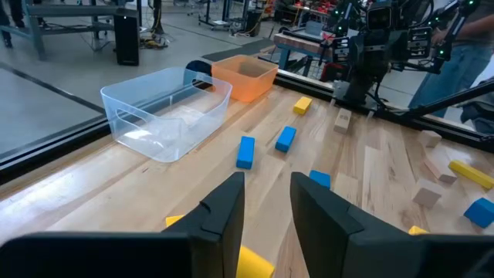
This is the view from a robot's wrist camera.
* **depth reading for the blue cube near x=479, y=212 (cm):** 38.0
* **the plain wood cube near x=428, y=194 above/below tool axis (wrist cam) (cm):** down 15.7
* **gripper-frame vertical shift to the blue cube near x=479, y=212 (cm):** down 17.8
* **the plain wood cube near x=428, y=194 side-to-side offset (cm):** right 27.2
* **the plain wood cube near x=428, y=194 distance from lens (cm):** 39.1
